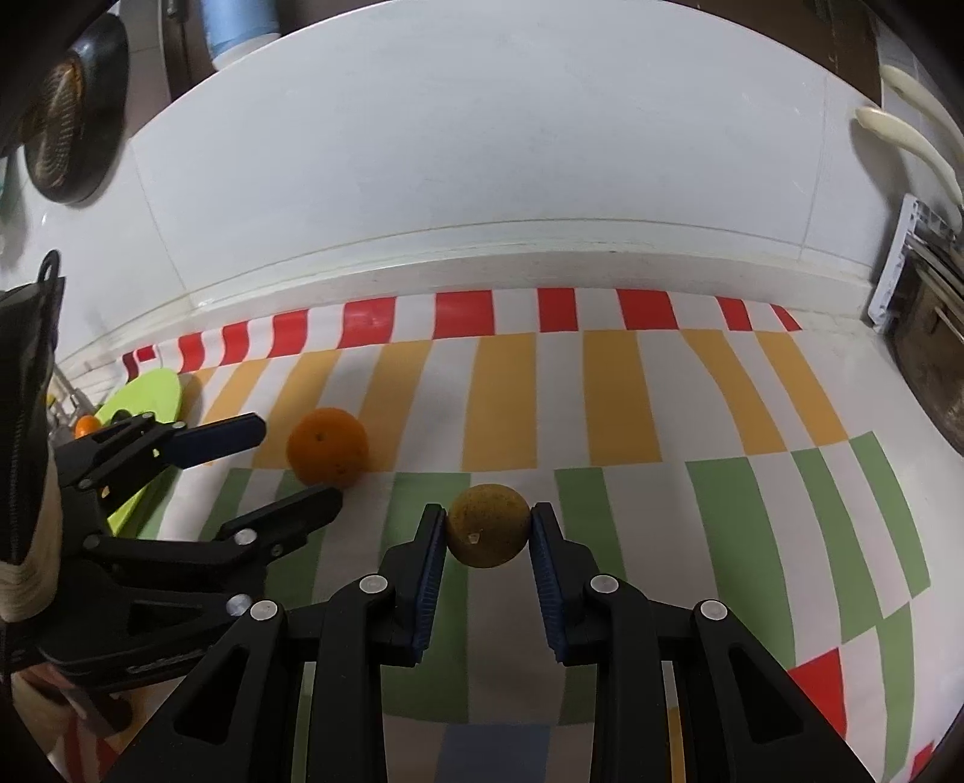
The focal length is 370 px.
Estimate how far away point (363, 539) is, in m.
0.158
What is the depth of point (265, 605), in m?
0.065
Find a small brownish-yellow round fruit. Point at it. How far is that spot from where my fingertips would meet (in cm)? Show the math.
Where the fingertips would meet: pixel (491, 516), depth ≈ 12.9 cm
Small brownish-yellow round fruit: pixel (487, 528), depth ≈ 10.7 cm
Ahead = object depth − fingertip depth = 10.7 − 12.9 = -2.2 cm
Right of the fingertips ≈ -0.1 cm
Down from the fingertips ≈ -0.3 cm
Total distance = √(ahead² + right² + down²) = √((-2.2)² + (-0.1)² + (-0.3)²) = 2.2 cm
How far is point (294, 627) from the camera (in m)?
0.065
